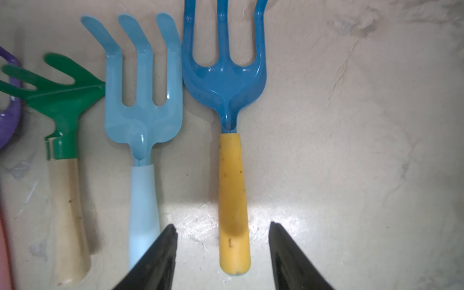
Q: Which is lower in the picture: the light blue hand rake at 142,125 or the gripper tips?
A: The gripper tips.
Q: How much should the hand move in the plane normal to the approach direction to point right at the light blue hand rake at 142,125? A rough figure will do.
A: 7 centimetres to the left, 4 centimetres up.
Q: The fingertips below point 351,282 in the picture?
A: No.
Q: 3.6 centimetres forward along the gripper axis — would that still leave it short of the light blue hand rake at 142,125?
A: Yes.
